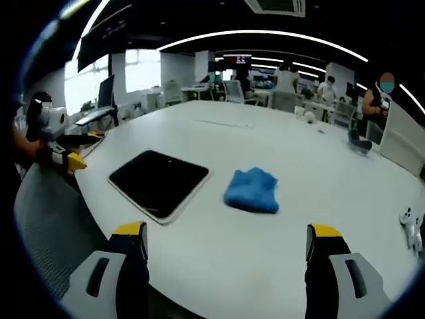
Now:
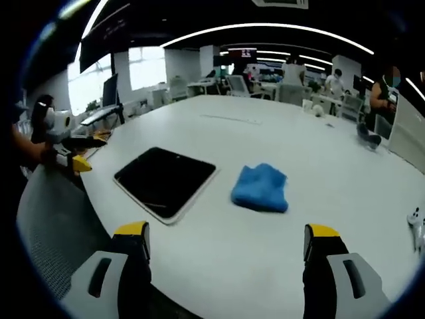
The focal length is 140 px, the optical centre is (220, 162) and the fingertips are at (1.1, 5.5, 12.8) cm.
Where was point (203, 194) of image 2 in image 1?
[197, 196]
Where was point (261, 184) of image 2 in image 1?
[253, 187]
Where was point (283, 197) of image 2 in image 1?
[274, 198]
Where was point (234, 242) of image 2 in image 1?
[227, 241]
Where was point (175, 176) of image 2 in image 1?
[169, 178]
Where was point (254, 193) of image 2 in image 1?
[246, 195]
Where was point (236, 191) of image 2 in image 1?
[229, 193]
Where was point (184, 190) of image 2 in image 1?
[178, 191]
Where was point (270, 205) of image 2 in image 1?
[261, 206]
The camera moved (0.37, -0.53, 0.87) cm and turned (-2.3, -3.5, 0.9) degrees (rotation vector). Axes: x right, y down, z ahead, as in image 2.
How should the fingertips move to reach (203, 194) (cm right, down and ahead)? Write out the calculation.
Match in image 1: (197, 196)
Lens distortion: small
With the camera's turn undone = (197, 196) rotated by (2.3, 3.5, -0.9) degrees = (206, 190)
Shift in y = 190 - 194 = -4 px, too small to triangulate
Estimated depth ≈ 24.4 cm
Right of the camera = (x - centre x) * depth / focal length = (203 - 220) * 24.4 / 140 = -3.0 cm
Down from the camera = (y - centre y) * depth / focal length = (194 - 162) * 24.4 / 140 = 5.6 cm
Offset = (right, down, depth) - fingertips = (-3.0, 5.6, 24.4) - (1.1, 5.5, 12.8) = (-4.1, 0.1, 11.6) cm
Between the fingers? no
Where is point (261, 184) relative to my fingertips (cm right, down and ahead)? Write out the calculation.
Match in image 1: (253, 187)
Lens distortion: small
With the camera's turn undone = (253, 187) rotated by (2.3, 3.5, -0.9) degrees = (262, 181)
Shift in y = 181 - 184 = -3 px, too small to triangulate
Estimated depth ≈ 22.8 cm
Right of the camera ≈ 6.8 cm
Down from the camera ≈ 3.7 cm
Offset = (right, down, depth) - fingertips = (6.8, 3.7, 22.8) - (1.1, 5.5, 12.8) = (5.7, -1.8, 10.0) cm
Between the fingers? no
